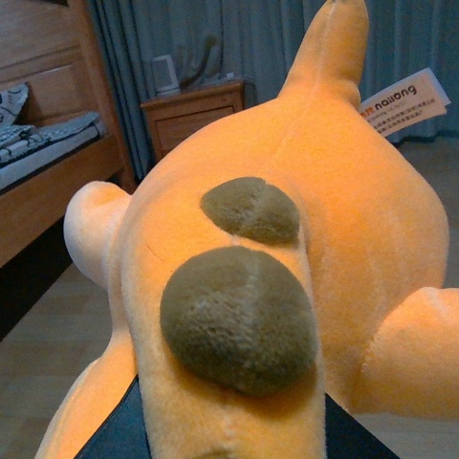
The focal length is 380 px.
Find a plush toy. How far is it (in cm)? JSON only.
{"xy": [273, 191], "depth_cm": 7.3}
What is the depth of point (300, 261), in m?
0.073
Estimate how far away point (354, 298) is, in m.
0.106
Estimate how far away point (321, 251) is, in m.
0.104
